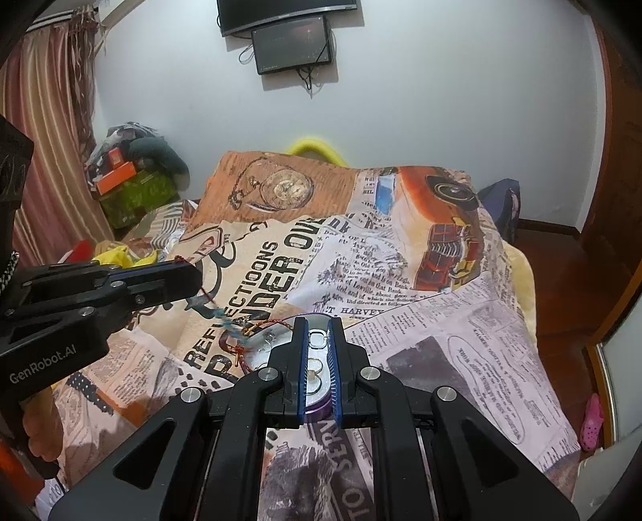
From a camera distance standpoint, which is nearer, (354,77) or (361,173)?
(361,173)

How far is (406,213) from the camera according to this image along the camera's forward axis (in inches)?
20.31

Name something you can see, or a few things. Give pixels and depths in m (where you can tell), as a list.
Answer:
- small silver ring [318,335]
- purple tin [317,405]
- red beaded bracelet [239,350]
- printed bedspread [421,321]: 0.241 m

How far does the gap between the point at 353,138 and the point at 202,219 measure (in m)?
1.00

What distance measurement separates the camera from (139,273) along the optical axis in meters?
0.10

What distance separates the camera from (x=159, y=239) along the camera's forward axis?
87.8 centimetres

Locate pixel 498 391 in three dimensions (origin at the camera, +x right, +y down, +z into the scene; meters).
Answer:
(0.167, 0.114, 0.153)

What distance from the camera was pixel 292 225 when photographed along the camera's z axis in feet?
1.28

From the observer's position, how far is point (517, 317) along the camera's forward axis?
9.85 inches

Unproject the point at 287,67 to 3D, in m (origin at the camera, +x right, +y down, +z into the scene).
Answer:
(-0.127, -0.999, 0.954)

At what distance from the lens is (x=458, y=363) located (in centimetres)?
19.0

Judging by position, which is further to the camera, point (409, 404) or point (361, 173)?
point (361, 173)

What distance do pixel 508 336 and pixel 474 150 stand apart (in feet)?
4.36

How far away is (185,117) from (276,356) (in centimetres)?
174.8

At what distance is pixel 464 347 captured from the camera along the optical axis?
201 millimetres

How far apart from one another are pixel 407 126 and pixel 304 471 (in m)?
1.41

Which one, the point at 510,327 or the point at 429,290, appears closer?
the point at 510,327

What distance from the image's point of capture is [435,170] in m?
0.61
